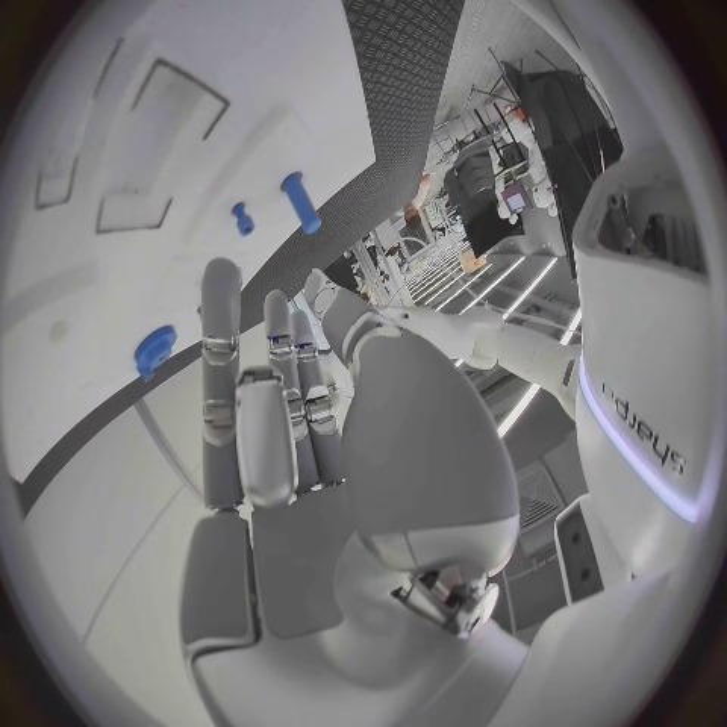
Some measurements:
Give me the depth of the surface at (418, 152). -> Roughly 24.2 cm
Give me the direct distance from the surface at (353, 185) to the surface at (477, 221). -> Roughly 285.4 cm
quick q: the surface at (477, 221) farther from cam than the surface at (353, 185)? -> Yes
